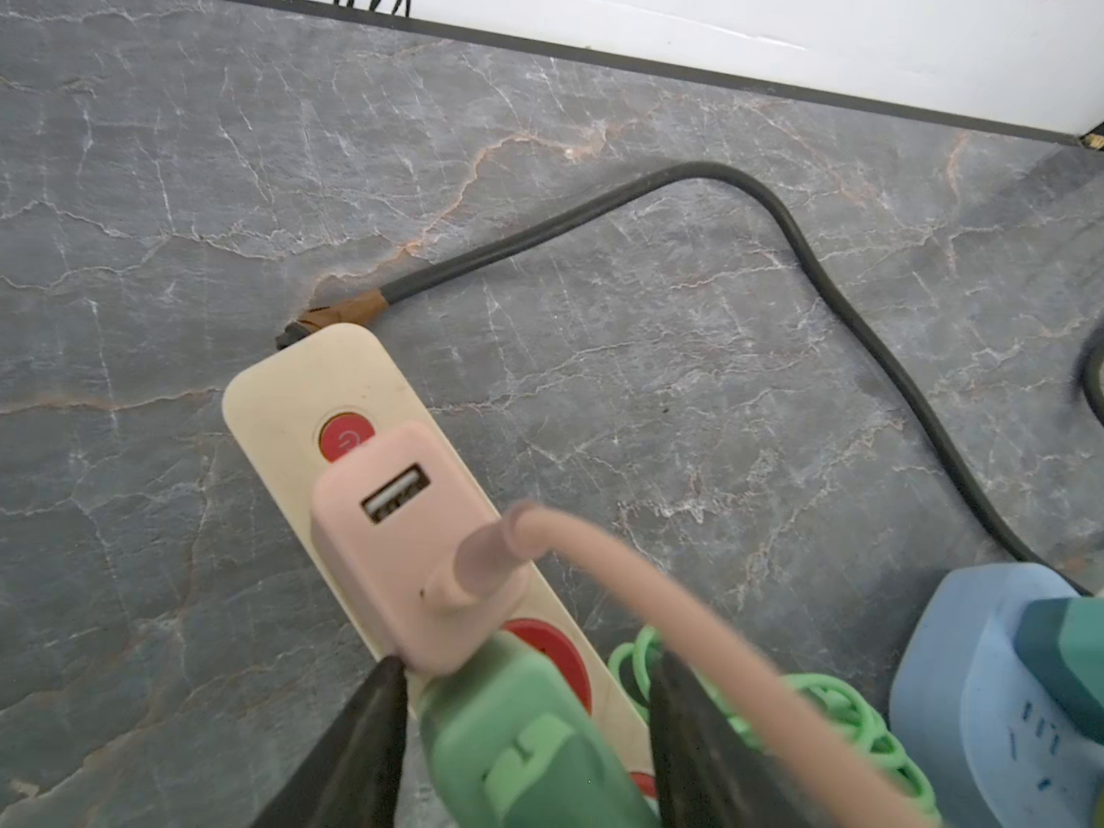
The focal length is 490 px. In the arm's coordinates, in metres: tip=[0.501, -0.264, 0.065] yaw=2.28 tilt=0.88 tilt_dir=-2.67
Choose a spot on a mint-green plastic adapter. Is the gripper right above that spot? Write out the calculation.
Mint-green plastic adapter: pixel (522, 762)
Where the gripper would land: (529, 671)
Offset right in the picture ≈ -0.004 m
Offset up in the picture ≈ -0.012 m
Picture right, in the arm's axes = (cos(yaw), sin(yaw)) = (cos(2.28), sin(2.28)) = (-0.651, 0.759)
Picture up, in the arm's axes = (-sin(yaw), cos(yaw)) = (-0.759, -0.651)
Move = offset right × picture right + offset up × picture up = -0.004 × (-0.651, 0.759) + (-0.012) × (-0.759, -0.651) = (0.012, 0.005) m
New position = tip + move = (0.501, -0.264) + (0.012, 0.005) = (0.513, -0.259) m
Distance to move = √(0.012² + 0.005²) = 0.013 m
Lined up (within 0.02 m)? 0.013 < 0.02, so yes
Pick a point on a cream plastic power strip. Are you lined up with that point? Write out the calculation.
Cream plastic power strip: pixel (335, 375)
Where the gripper would land: (529, 671)
Offset right in the picture ≈ -0.046 m
Offset up in the picture ≈ 0.066 m
Picture right, in the arm's axes = (cos(yaw), sin(yaw)) = (cos(2.28), sin(2.28)) = (-0.651, 0.759)
Picture up, in the arm's axes = (-sin(yaw), cos(yaw)) = (-0.759, -0.651)
Move = offset right × picture right + offset up × picture up = -0.046 × (-0.651, 0.759) + 0.066 × (-0.759, -0.651) = (-0.020, -0.078) m
New position = tip + move = (0.501, -0.264) + (-0.020, -0.078) = (0.481, -0.342) m
Distance to move = √((-0.020)² + (-0.078)²) = 0.081 m
Lined up (within 0.02 m)? 0.081 ≥ 0.02, so no
